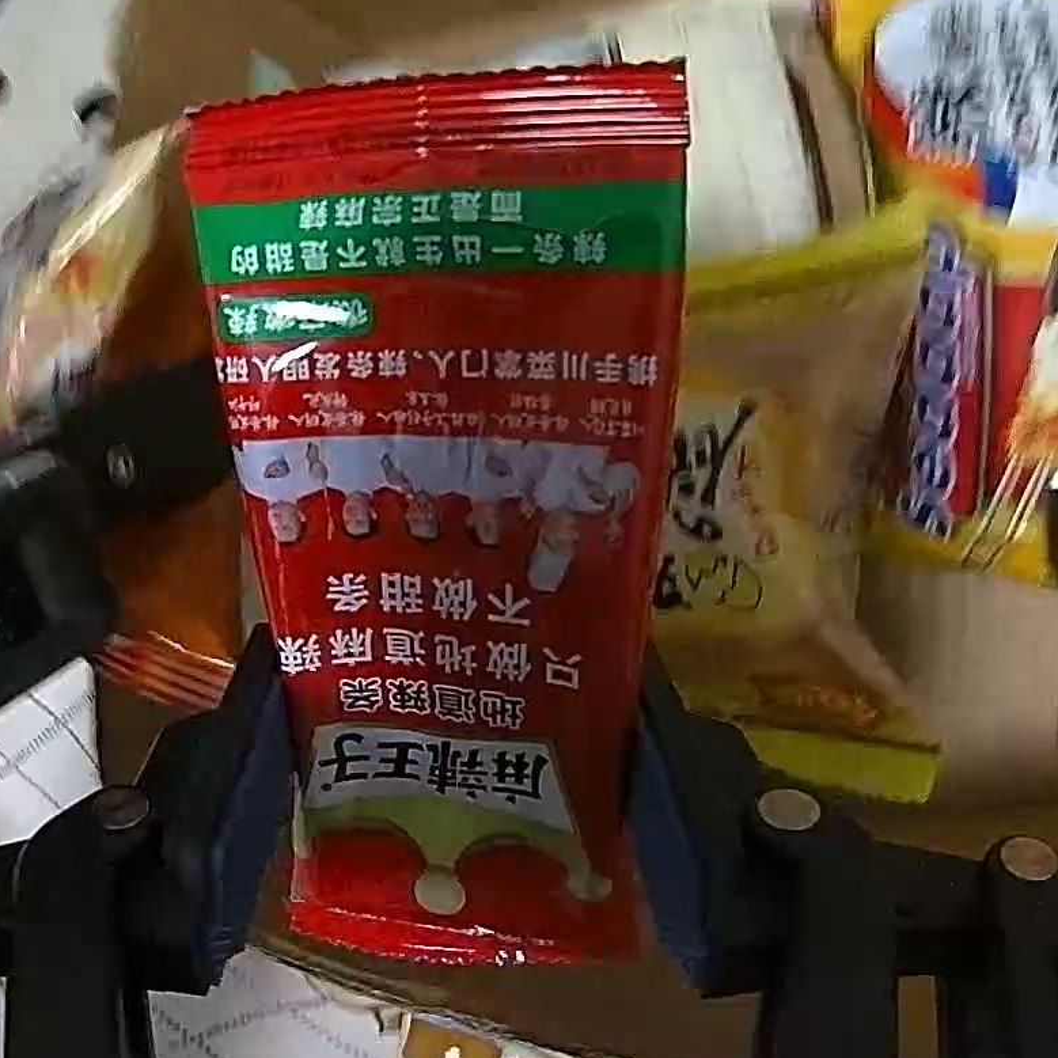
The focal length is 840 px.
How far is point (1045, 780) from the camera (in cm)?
15.0
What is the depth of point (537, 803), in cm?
9.6
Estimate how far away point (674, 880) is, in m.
0.073
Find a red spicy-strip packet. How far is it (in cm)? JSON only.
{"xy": [452, 490], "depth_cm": 8.4}
